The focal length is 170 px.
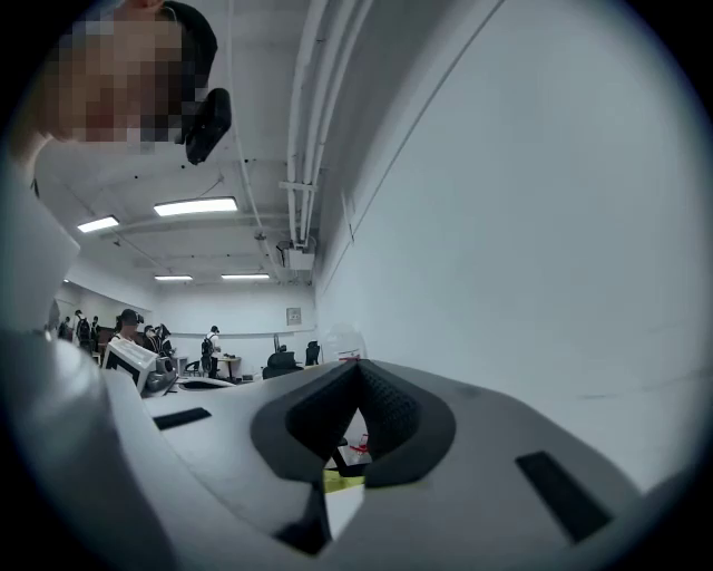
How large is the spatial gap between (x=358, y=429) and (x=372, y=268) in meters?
1.283

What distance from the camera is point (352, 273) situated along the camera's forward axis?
163.5 cm

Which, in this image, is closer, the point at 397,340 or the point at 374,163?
the point at 397,340

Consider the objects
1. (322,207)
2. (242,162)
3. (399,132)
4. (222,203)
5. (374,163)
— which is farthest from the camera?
(322,207)

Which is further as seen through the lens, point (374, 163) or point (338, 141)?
point (338, 141)

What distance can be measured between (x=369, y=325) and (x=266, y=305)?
5.535 meters

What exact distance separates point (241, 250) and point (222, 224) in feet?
3.773

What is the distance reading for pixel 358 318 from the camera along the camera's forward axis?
4.996 feet

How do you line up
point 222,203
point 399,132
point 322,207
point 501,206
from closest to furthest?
point 501,206 < point 399,132 < point 222,203 < point 322,207

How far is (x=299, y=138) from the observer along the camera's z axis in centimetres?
112.6

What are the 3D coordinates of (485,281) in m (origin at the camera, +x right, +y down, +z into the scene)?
(0.378, -0.002, 0.428)

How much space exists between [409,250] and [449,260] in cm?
24.6

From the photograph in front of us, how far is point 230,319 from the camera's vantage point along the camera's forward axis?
16.570 feet

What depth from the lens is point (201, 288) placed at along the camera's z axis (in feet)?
15.936

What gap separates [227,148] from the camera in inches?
64.68

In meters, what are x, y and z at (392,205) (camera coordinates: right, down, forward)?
(0.198, -0.428, 0.885)

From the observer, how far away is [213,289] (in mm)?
5047

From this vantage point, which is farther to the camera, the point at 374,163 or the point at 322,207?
the point at 322,207

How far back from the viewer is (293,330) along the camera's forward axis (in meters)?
5.778

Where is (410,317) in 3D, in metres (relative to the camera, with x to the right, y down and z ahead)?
(0.259, 0.171, 0.792)

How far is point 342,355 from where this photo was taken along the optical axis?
51.60 inches

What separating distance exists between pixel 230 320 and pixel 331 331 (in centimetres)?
569.0

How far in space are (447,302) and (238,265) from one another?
580.7 centimetres
